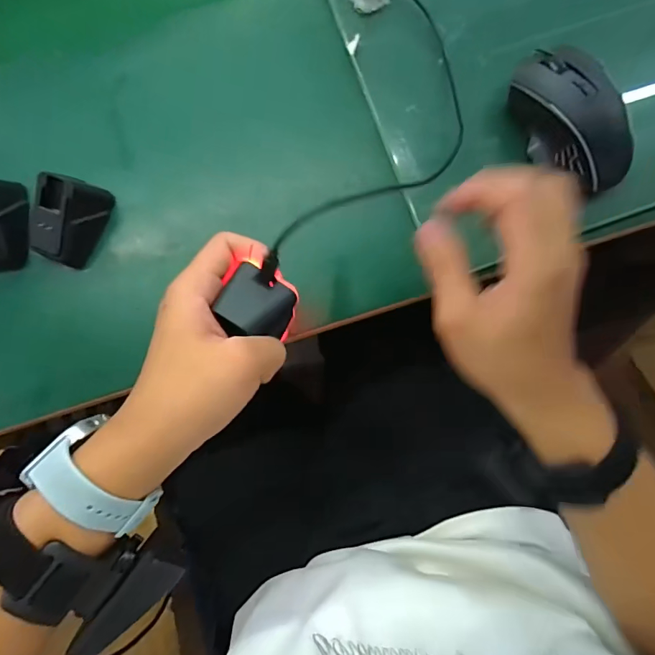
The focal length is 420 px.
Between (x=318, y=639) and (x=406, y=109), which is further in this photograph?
(x=406, y=109)

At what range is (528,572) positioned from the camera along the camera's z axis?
0.366 m

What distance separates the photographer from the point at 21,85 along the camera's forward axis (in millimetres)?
395

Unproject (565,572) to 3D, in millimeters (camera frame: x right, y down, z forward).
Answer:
(200, 206, 351)

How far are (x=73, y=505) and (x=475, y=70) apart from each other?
0.418 m

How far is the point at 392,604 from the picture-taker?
0.298 metres

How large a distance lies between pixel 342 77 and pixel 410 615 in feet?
1.402

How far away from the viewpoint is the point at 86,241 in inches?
13.28

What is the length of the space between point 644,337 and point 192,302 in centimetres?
57.1

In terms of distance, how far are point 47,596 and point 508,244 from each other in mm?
293

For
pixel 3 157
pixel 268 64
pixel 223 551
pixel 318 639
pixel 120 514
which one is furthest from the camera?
pixel 223 551

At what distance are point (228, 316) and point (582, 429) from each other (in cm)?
22.6

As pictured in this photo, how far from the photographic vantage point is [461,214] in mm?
237

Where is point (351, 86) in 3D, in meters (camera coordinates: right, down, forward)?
(0.021, -0.206, 0.358)

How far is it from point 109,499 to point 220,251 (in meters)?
0.147

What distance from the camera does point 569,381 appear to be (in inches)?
10.13

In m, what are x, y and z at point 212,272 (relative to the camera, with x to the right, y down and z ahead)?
(-0.067, -0.032, 0.243)

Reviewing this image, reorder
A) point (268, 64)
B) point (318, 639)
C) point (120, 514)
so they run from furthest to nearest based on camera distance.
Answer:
1. point (268, 64)
2. point (318, 639)
3. point (120, 514)

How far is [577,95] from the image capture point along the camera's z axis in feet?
1.005

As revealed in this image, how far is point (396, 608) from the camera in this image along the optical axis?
0.297 metres

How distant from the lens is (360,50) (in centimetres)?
35.6

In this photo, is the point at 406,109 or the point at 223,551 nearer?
the point at 406,109

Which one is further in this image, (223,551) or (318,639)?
(223,551)
